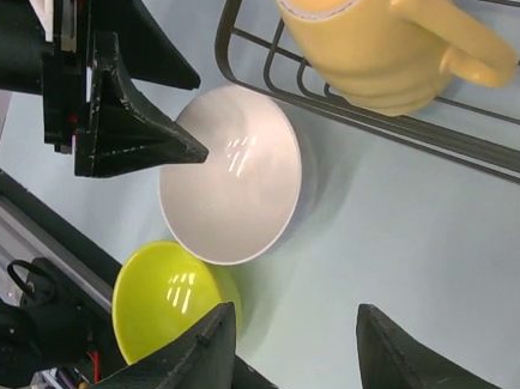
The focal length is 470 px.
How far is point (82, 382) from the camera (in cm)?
48.5
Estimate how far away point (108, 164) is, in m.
0.292
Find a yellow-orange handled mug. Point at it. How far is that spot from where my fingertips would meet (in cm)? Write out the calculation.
Where the fingertips would meet: at (295, 315), depth ≈ 14.9 cm
Yellow-orange handled mug: at (378, 32), depth ≈ 20.9 cm
Forward = object depth - fingertip depth = 20.9 - 14.9 = 6.0 cm
Right of the fingertips ≈ 3.7 cm
Down from the fingertips ≈ -12.0 cm
Distance = √(forward² + right² + down²) = √(6.0² + 3.7² + (-12.0)²) = 13.9 cm
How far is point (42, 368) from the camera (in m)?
0.420
